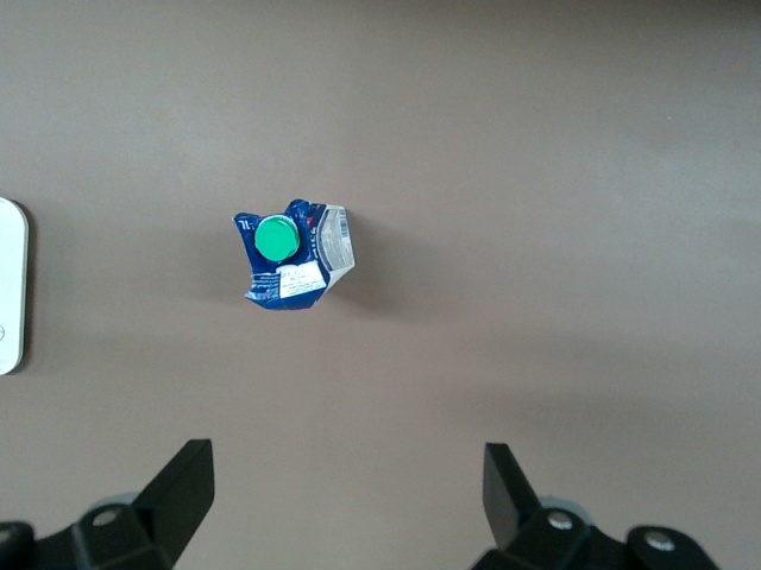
The green cap sideways from the fingers: how far in meters? Round it.
0.07 m left.
The green cap is how far from the camera in meters? Round it.
Around 0.34 m.
